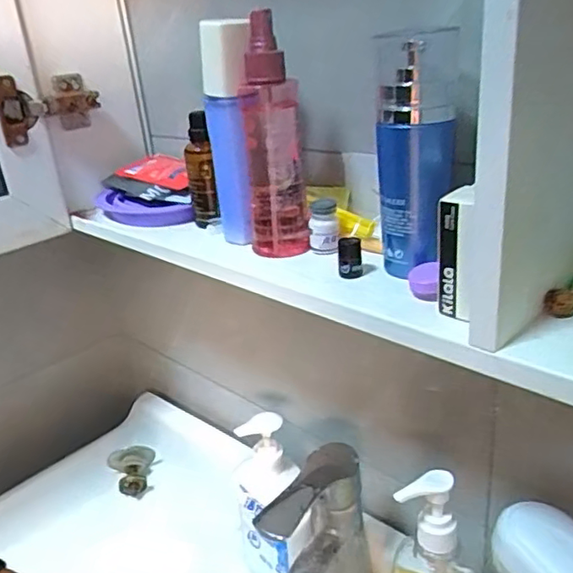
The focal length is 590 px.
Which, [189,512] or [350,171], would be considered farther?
[189,512]

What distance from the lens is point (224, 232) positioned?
489 mm

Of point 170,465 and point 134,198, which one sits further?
point 170,465

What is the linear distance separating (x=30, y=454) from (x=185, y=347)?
0.268 metres

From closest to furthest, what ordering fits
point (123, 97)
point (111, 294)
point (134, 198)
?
point (134, 198) → point (123, 97) → point (111, 294)

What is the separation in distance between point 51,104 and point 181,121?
0.123 metres

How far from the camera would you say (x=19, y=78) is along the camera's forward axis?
0.524 meters

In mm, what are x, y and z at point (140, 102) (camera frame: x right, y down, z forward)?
(-154, -195, 625)

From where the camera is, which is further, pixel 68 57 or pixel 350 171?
pixel 68 57

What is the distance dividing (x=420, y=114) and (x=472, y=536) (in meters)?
0.358

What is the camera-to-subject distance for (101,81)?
59.4 cm

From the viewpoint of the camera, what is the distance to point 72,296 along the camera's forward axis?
0.829 metres

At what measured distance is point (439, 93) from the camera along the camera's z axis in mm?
332

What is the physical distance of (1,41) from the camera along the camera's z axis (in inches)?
20.48

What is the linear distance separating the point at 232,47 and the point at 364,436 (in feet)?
1.208

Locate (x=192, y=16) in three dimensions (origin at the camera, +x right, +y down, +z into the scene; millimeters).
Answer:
(-87, -249, 544)

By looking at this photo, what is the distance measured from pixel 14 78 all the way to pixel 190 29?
0.162 m

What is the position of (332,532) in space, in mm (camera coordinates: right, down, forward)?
(38, 204, 491)

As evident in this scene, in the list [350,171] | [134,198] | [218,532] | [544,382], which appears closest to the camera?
[544,382]

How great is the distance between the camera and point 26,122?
54.0 centimetres

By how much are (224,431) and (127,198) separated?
32.8 cm

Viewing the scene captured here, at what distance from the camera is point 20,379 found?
797mm

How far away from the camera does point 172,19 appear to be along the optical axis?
559 millimetres
